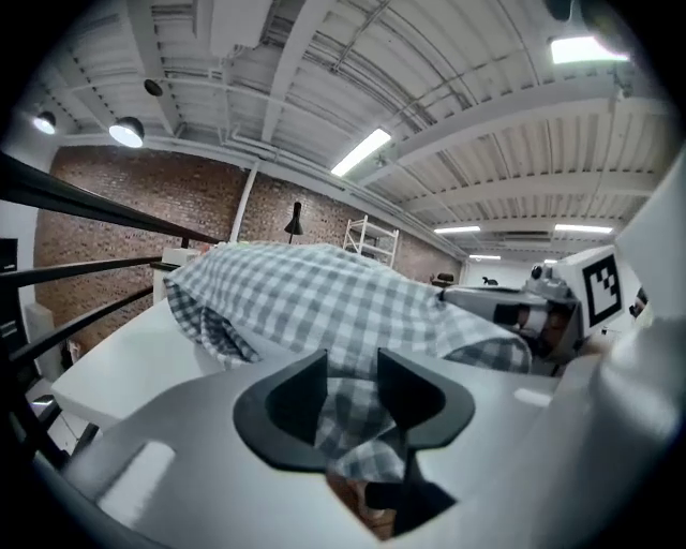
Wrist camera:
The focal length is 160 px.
Work out how far the spot at (331, 149) is from the camera's viewpoint.
A: 4.7 m
B: 2.5 m
C: 9.1 m
D: 1.3 m
=> B
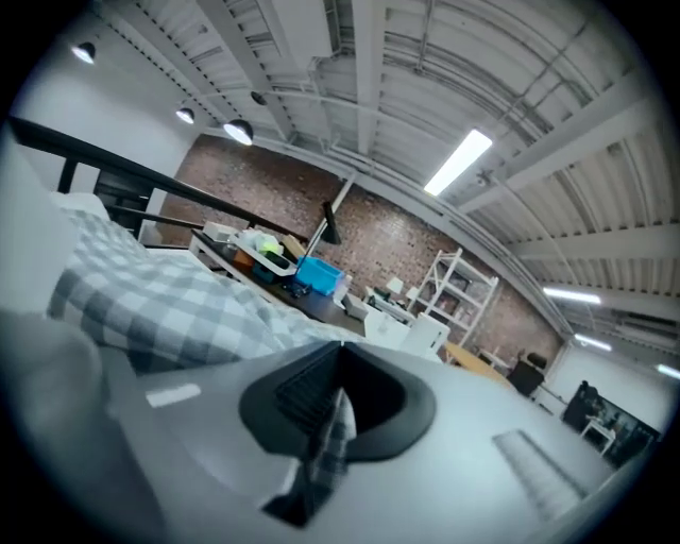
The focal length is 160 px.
Work out how far the spot at (413, 168) is from the camera's viewpoint.
A: 3.7 m
B: 2.4 m
=> B
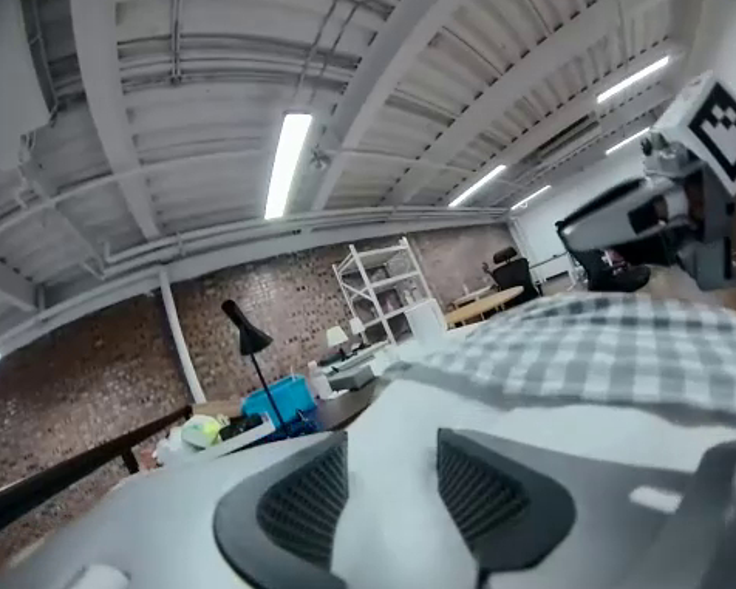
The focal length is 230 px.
Work out how far the spot at (320, 248) is from the camera's viewpoint.
A: 2.3 m
B: 4.9 m
C: 1.5 m
D: 3.4 m
=> D
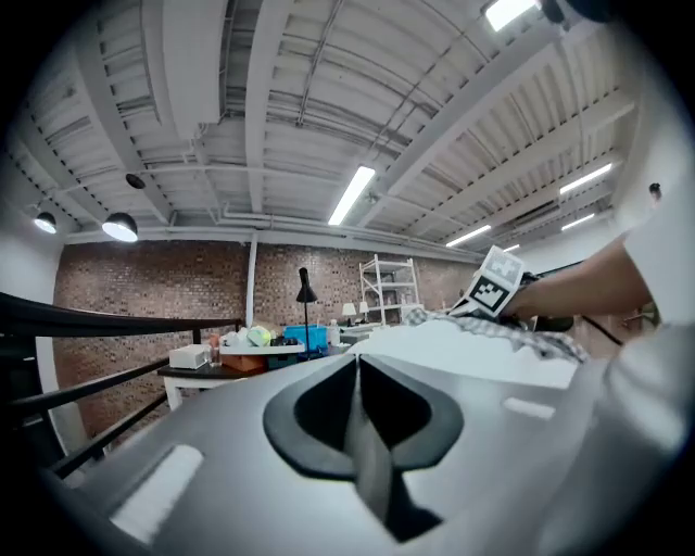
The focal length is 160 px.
Work out how far the spot at (474, 217) is from the camera's viewpoint.
A: 5.7 m
B: 3.5 m
C: 15.3 m
D: 9.4 m
=> B
